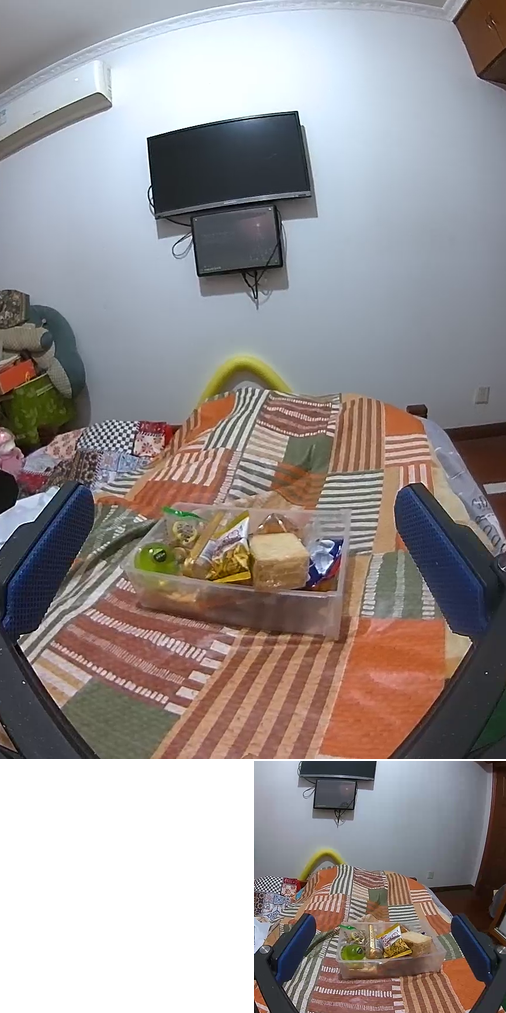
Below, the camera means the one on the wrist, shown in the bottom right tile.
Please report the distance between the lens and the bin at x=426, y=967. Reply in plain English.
It's 1.2 ft away.
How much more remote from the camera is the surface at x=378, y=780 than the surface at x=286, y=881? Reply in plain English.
Just about 1.3 ft.
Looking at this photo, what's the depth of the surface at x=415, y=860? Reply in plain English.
I'd say 6.3 ft.
